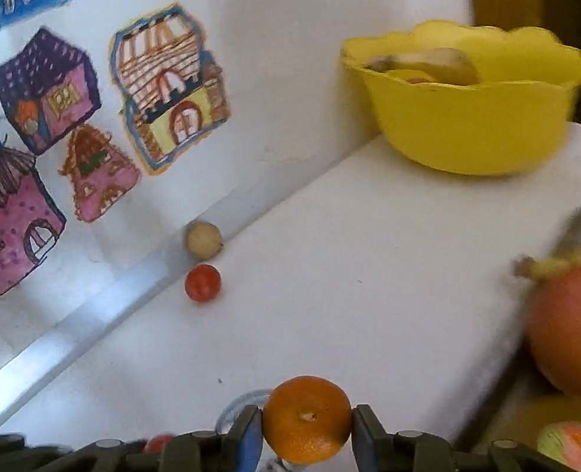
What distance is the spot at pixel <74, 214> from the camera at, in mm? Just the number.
252
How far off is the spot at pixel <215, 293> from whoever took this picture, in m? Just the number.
0.294
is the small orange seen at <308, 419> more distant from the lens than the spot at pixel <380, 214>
No
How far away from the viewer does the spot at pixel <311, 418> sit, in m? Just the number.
0.125
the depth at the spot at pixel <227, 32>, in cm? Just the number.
29.8
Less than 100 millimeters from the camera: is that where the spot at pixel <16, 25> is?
No
